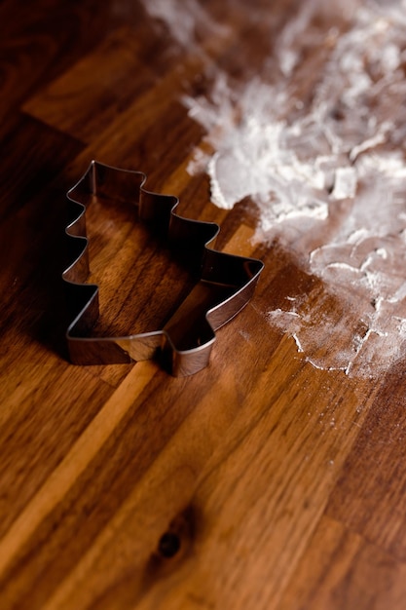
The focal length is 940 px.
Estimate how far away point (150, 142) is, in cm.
38.9
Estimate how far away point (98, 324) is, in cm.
32.8
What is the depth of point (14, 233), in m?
0.350
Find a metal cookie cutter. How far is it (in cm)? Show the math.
Position in the image: (185, 245)
Edge pixels: (82, 178), (208, 358)
Size in pixels = sqrt((208 - 82)^2 + (358 - 178)^2) = 220 px
Real size: about 7.8 cm
Distance = focal length * real size / size in pixels = 940 * 7.8 / 220 = 33.3 cm
